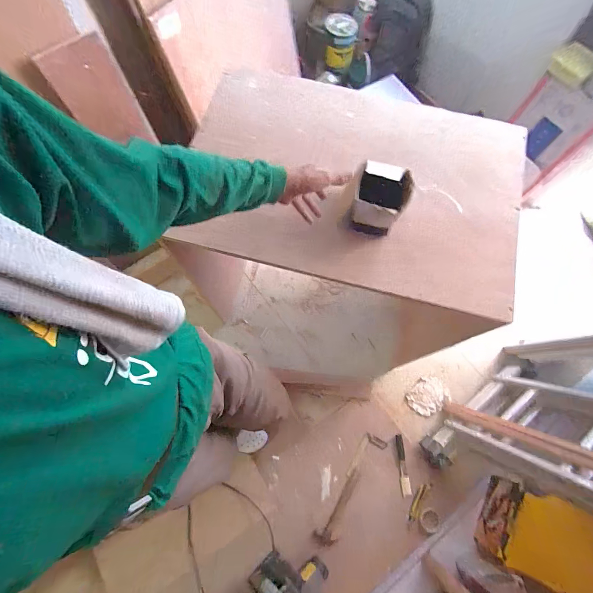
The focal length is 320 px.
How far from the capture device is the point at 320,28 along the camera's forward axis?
179.9 cm

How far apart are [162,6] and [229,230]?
900 mm

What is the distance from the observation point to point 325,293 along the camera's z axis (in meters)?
1.62

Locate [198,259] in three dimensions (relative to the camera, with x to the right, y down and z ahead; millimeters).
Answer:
(-381, -137, 1254)

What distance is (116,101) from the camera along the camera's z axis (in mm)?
1301

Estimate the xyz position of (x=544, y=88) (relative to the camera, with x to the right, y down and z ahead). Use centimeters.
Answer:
(100.1, -82.5, 133.3)

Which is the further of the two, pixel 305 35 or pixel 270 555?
pixel 305 35

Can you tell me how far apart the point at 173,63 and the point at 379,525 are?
1.97m

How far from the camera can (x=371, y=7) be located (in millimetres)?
1846

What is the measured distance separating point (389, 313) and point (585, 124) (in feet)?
3.64

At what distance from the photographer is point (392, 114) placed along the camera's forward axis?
0.94m

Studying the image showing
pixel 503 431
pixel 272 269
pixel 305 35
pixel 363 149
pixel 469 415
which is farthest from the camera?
pixel 305 35

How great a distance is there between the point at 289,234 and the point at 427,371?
1.16m

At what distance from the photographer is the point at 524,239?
1.87 m

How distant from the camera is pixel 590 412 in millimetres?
1061

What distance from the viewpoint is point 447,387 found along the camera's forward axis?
4.853 feet

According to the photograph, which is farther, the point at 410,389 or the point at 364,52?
the point at 364,52

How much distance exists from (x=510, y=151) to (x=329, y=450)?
1.27 meters

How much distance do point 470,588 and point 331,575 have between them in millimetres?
492

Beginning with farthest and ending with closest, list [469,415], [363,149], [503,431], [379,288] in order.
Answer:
[469,415]
[503,431]
[363,149]
[379,288]

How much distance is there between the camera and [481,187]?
2.868 ft

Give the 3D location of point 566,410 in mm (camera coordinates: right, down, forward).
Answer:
(995, 426, 1130)

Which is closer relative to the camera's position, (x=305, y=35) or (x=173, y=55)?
(x=173, y=55)
